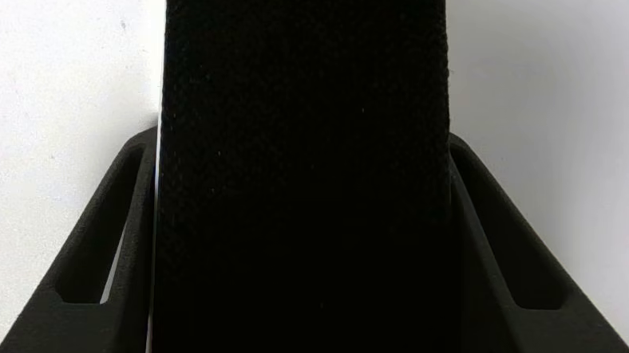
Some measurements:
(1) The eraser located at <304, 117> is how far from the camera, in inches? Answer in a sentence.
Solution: Along the camera's viewing axis, the eraser located at <304, 117> is 4 inches out.
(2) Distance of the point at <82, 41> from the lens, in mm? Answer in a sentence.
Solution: The point at <82, 41> is at a depth of 127 millimetres.
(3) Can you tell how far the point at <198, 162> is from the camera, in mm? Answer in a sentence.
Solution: The estimated depth of the point at <198, 162> from the camera is 95 millimetres.
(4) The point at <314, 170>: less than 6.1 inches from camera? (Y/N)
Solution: Y.
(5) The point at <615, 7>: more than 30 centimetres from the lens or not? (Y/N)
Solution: N.
